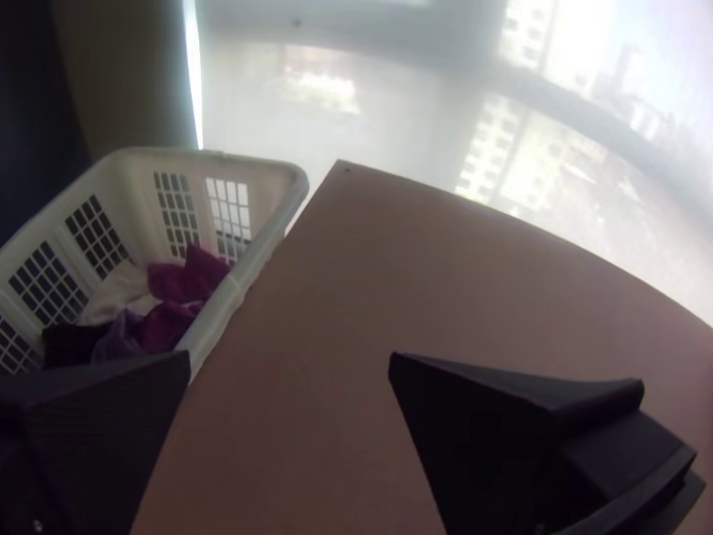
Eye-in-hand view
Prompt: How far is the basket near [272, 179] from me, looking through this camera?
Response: 18.0 in or so.

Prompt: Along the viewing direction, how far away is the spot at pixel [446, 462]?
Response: The camera is 3.0 in from the spot at pixel [446, 462].

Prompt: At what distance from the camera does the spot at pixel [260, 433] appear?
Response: Approximately 9.2 in.

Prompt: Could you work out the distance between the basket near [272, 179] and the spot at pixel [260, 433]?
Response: Just about 13.4 in.

